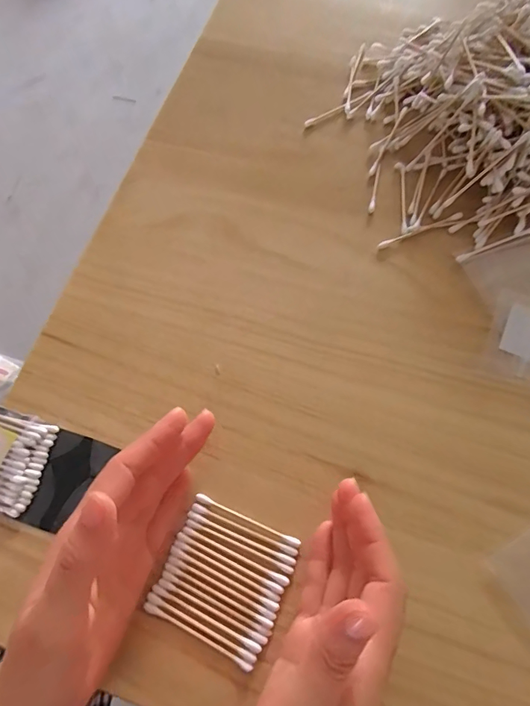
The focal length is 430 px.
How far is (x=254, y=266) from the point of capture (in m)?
0.319

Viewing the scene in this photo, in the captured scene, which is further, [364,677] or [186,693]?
[186,693]

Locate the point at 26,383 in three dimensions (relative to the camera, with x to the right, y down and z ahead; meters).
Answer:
(-0.167, 0.022, 0.297)

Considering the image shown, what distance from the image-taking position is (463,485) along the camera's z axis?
264 mm

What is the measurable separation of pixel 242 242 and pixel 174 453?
0.560 ft

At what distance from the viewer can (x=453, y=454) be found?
271 mm

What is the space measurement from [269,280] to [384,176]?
13.2 centimetres

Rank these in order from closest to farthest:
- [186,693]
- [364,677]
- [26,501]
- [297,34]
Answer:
1. [364,677]
2. [186,693]
3. [26,501]
4. [297,34]

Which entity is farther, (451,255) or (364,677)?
(451,255)

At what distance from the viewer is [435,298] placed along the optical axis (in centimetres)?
30.6

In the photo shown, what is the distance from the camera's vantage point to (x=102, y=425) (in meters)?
0.285

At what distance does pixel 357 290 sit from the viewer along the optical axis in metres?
0.310

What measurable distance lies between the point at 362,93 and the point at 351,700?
42.2 cm

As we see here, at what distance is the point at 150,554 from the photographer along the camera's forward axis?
24.4 cm

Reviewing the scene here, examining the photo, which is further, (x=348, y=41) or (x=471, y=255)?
(x=348, y=41)

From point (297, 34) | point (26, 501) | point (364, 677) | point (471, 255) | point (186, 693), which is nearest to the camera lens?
point (364, 677)

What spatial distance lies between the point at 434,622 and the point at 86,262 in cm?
32.9

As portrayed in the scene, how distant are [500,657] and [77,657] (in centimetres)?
21.7

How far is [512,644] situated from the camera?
0.233 meters

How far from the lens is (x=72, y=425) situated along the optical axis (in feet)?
0.935

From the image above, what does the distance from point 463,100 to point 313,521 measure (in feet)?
1.042

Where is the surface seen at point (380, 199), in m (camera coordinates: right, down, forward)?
(0.091, -0.121, 0.336)

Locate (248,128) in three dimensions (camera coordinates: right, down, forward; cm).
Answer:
(-1.4, -19.2, 36.4)
